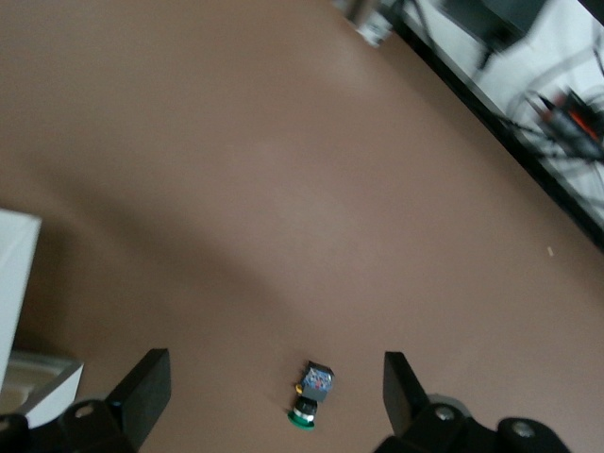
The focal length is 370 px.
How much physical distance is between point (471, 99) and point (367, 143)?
0.161 meters

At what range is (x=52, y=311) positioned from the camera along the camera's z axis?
17.56 inches

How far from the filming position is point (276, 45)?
1.553 feet

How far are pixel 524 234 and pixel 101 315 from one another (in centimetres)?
59.0

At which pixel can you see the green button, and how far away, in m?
(311, 394), 0.469 m

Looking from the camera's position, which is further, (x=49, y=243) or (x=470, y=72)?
(x=470, y=72)

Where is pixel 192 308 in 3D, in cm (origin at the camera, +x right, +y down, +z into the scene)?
(-14.5, 10.4, 47.1)

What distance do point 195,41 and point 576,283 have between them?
0.640 metres

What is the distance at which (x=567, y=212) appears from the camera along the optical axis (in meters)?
0.539

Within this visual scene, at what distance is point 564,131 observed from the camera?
0.491 metres

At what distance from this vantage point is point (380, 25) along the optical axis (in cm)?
46.5

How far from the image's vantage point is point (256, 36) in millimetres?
469

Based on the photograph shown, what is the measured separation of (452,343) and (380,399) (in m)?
0.131

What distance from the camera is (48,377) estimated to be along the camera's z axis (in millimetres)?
436

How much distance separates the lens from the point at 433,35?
1.600 feet

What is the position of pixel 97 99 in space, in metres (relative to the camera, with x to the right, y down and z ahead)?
(-0.254, -0.158, 0.445)

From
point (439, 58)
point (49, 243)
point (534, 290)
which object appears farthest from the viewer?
point (534, 290)

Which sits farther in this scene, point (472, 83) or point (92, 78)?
point (472, 83)
